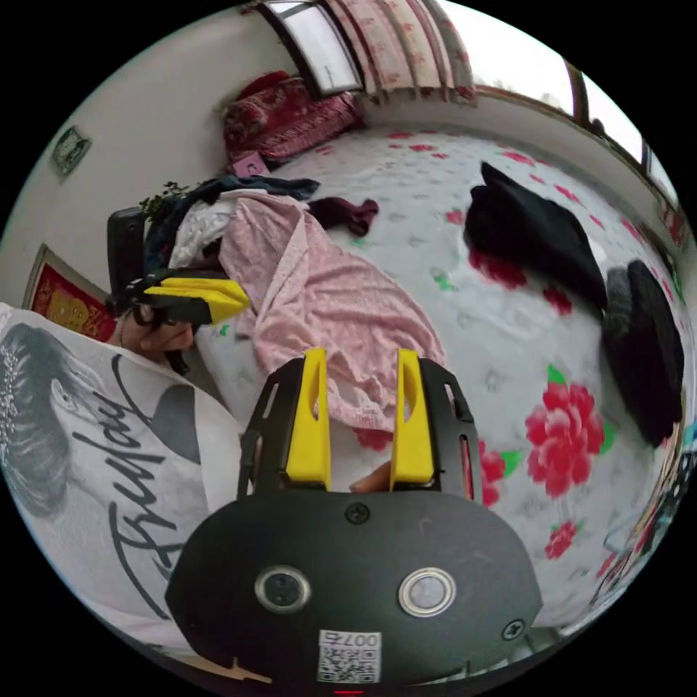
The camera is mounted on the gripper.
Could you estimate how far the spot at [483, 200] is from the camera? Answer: 34.8cm
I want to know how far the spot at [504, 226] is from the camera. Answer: 33.9cm
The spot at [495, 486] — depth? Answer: 24.0cm
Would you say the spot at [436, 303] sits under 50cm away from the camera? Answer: yes
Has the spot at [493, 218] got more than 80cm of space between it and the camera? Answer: no
